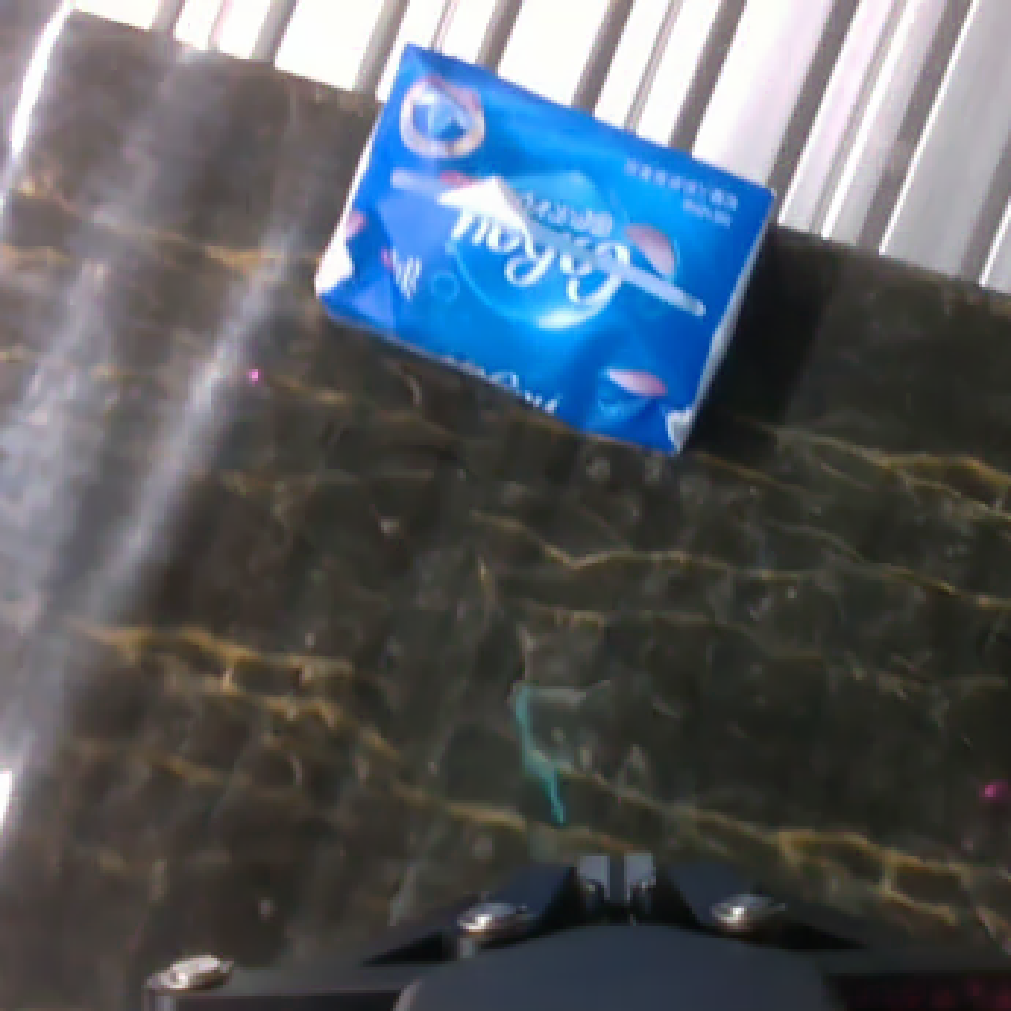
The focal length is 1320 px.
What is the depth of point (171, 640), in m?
0.495
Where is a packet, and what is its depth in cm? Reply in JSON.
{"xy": [546, 247], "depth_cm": 44.3}
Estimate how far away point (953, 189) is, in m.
0.503
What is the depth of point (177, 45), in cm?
50.2
